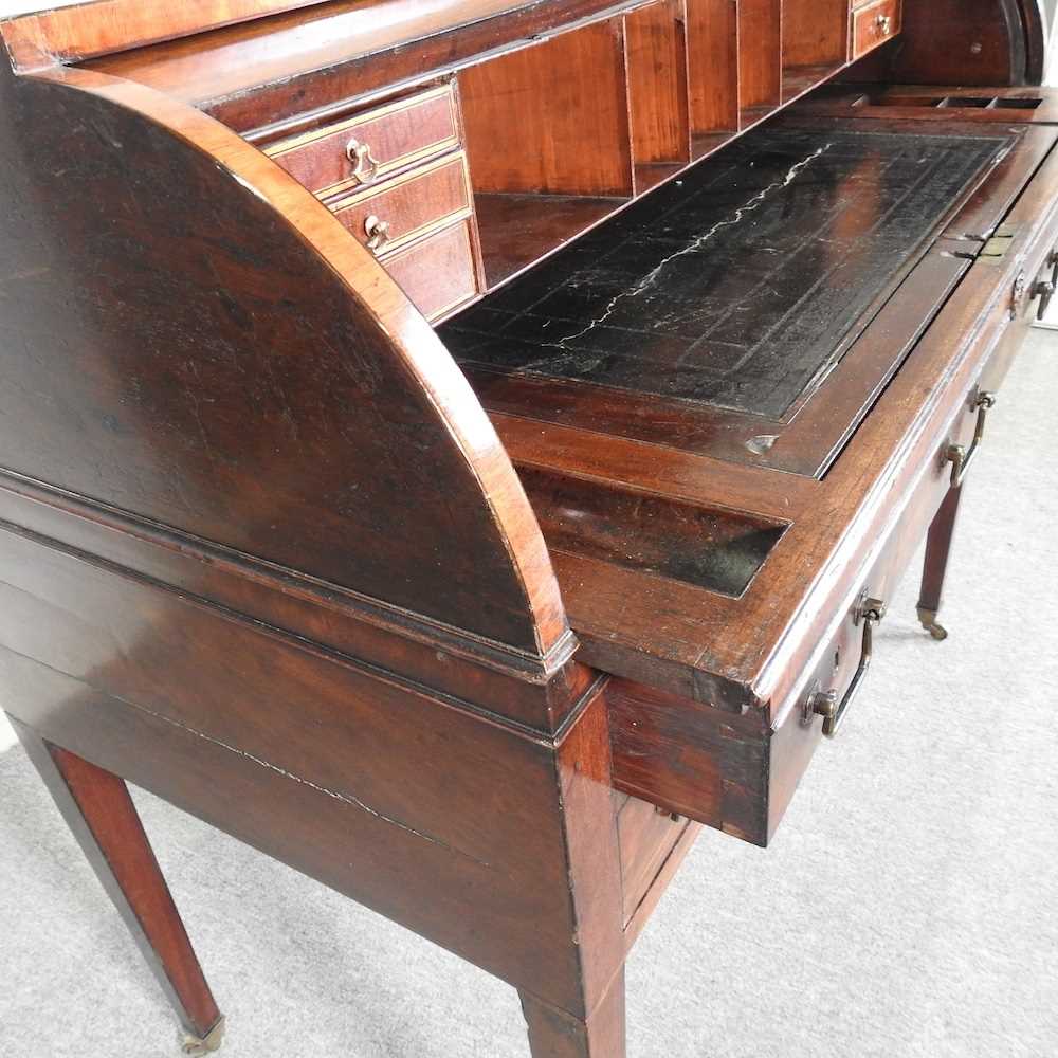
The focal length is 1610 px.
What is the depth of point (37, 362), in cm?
138.6
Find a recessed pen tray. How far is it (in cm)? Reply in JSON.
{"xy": [652, 531], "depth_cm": 149.6}
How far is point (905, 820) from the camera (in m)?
2.551
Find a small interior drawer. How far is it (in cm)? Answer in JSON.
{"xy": [370, 143], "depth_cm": 134.9}
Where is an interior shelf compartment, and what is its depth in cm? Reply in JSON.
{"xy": [552, 117], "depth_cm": 173.3}
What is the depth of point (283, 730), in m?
1.514
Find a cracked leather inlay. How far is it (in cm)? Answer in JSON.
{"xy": [731, 269], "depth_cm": 206.8}
